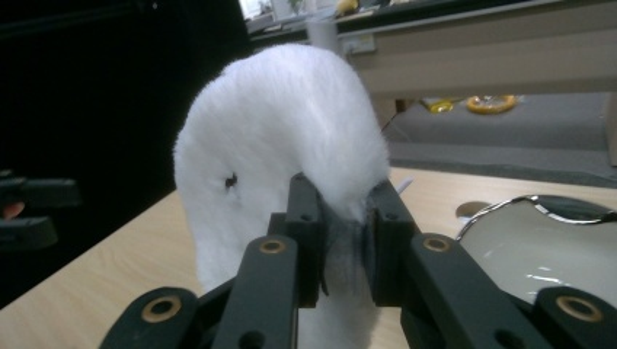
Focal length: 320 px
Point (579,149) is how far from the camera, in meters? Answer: Approx. 1.462 meters.
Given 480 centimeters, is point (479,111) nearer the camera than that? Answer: Yes.
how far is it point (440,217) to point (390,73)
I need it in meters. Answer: Approx. 1.338 meters.
